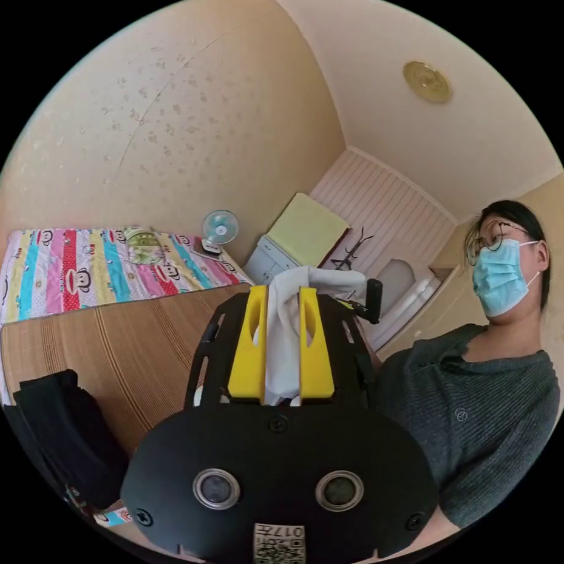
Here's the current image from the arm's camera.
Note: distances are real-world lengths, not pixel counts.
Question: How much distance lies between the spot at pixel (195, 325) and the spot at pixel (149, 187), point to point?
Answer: 3.9 feet

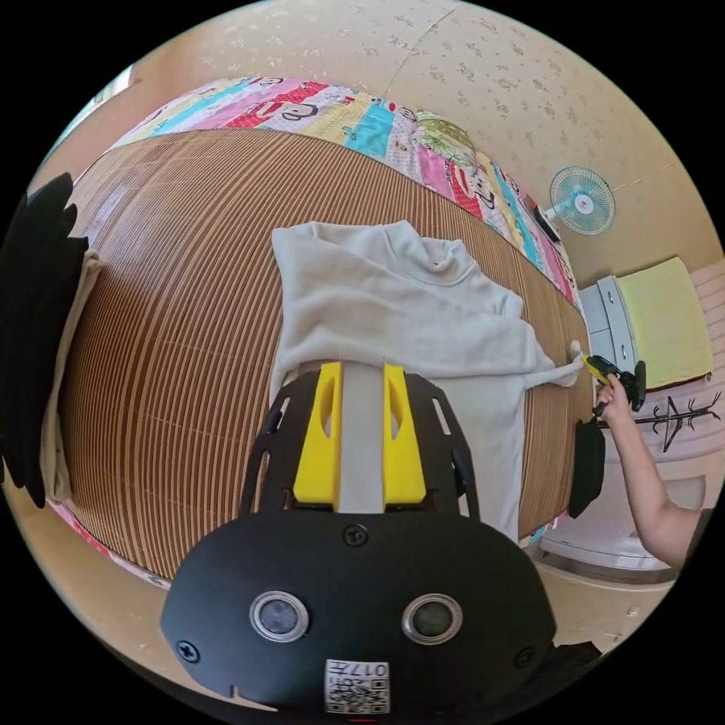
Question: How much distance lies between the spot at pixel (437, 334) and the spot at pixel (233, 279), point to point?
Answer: 1.0 feet

